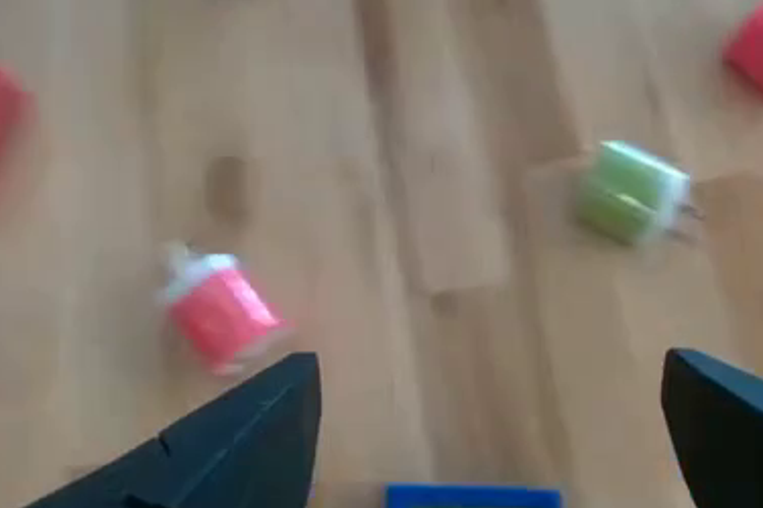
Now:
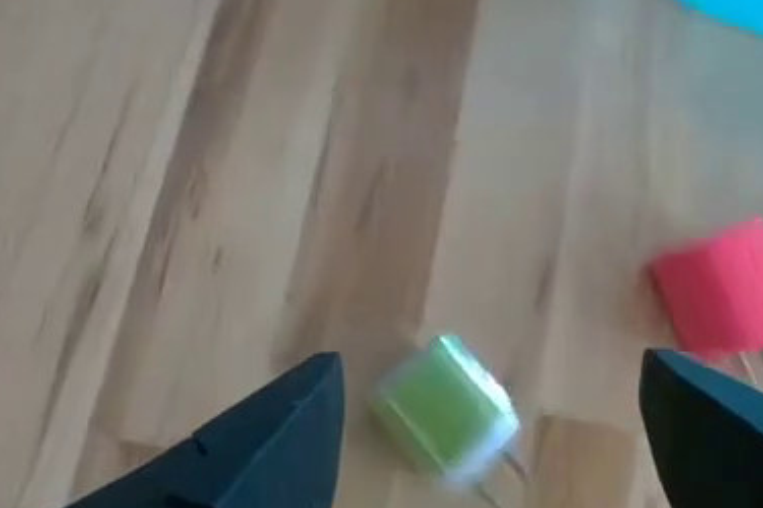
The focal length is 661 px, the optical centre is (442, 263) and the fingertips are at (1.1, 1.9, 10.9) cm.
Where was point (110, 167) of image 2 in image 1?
[339, 135]
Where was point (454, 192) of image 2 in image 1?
[563, 59]
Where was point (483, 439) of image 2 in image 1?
[665, 198]
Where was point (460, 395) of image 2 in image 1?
[637, 173]
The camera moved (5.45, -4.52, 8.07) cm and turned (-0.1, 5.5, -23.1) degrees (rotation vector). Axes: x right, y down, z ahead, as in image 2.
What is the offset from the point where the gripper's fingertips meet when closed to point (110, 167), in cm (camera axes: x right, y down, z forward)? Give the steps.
In image 1: (339, 135)
Lens distortion: small
With the camera's turn undone = (339, 135) rotated by (0.1, -5.5, 23.1) degrees = (335, 88)
Disparity in x = 335 − 110 = 225 px
Pixels from centre = 335 − 442 = -107 px
Depth = (focal length × move right − pixels from centre × move ahead) / disparity = (661 × 5.45 − (-107) × 8.07) / 225 = (3602.45 − (-863.49)) / 225 = 4465.94 / 225 = 19.8 cm
Right of the camera = (x − centre x) × depth / focal length = (110 − 442) × 19.8 / 661 = -9.9 cm
Down from the camera = (y − centre y) × depth / focal length = (167 − 263) × 19.8 / 661 = -2.9 cm
Offset = (right, down, depth) − fingertips = (-9.9, -2.9, 19.8) − (1.1, 1.9, 10.9) = (-11.0, -4.8, 8.9) cm
Between the fingers? no
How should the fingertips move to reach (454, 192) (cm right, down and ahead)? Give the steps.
In image 1: (563, 59)
Lens distortion: small
With the camera's turn undone = (563, 59) rotated by (0.1, -5.5, 23.1) degrees = (569, 112)
Disparity in x = 569 − 454 = 115 px
Pixels from centre = 569 − 442 = 127 px
Depth = (focal length × move right − pixels from centre × move ahead) / disparity = (661 × 5.45 − 127 × 8.07) / 115 = (3602.45 − 1024.89) / 115 = 2577.56 / 115 = 22.4 cm
Right of the camera = (x − centre x) × depth / focal length = (454 − 442) × 22.4 / 661 = 0.4 cm
Down from the camera = (y − centre y) × depth / focal length = (192 − 263) × 22.4 / 661 = -2.4 cm
Offset = (right, down, depth) − fingertips = (0.4, -2.4, 22.4) − (1.1, 1.9, 10.9) = (-0.7, -4.3, 11.5) cm
Between the fingers? no
